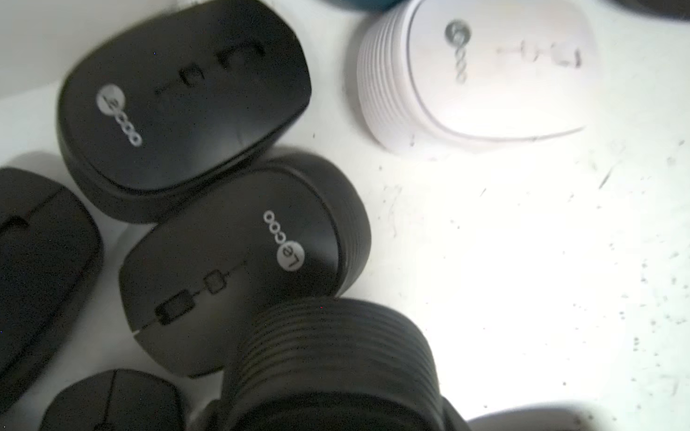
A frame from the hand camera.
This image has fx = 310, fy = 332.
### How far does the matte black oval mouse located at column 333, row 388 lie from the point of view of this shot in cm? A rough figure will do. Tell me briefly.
6 cm from the camera.

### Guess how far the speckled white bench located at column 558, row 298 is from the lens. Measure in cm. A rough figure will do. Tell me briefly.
15 cm, roughly.

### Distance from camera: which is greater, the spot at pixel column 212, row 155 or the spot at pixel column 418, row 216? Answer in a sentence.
The spot at pixel column 418, row 216 sits farther back.

